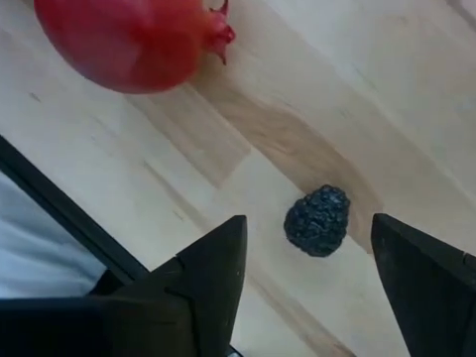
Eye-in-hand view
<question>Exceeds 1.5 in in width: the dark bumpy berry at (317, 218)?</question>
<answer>nope</answer>
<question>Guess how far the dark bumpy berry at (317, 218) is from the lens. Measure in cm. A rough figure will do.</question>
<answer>12 cm</answer>
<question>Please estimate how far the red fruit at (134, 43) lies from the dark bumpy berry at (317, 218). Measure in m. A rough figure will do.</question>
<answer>0.08 m</answer>
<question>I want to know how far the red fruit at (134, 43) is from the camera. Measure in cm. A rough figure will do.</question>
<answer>9 cm</answer>
